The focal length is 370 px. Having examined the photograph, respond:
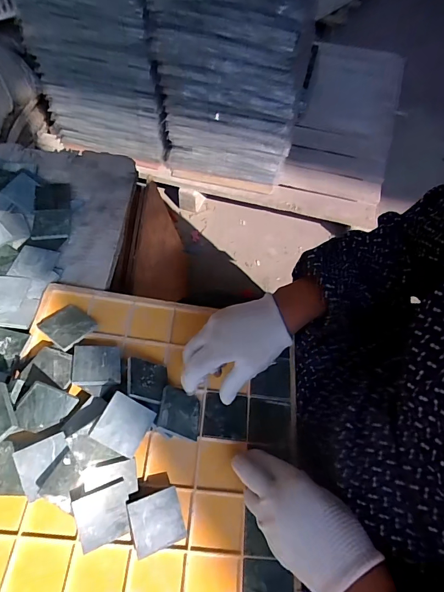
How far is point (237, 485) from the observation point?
39.6 cm

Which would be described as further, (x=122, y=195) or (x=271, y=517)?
(x=122, y=195)

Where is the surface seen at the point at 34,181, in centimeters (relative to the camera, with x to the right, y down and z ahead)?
(-28.1, -17.2, 55.5)

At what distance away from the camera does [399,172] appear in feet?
5.367

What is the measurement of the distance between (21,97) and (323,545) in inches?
53.75

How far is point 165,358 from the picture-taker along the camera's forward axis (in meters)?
0.451

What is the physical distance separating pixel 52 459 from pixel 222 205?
103.5 cm

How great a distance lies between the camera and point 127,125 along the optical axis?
44.49 inches

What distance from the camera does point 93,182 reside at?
585 millimetres

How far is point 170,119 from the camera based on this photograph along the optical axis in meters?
1.066

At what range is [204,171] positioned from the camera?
1.172m

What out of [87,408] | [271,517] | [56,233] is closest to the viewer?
[271,517]

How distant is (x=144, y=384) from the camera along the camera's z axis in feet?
1.311

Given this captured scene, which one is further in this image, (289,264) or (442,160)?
(442,160)

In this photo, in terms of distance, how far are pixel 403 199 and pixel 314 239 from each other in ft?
2.262

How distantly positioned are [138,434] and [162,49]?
954 millimetres

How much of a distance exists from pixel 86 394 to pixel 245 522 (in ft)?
0.696

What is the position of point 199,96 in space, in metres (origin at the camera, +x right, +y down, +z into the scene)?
(-0.059, -0.534, 0.990)

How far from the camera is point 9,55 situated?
1.097 metres

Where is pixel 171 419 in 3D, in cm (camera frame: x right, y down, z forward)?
(-5.3, 13.0, 38.9)

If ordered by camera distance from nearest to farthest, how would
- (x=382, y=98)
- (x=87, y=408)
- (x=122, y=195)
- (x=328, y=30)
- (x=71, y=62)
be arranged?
(x=87, y=408)
(x=122, y=195)
(x=71, y=62)
(x=382, y=98)
(x=328, y=30)

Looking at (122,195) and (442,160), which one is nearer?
(122,195)

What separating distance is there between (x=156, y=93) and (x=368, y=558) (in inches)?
43.47
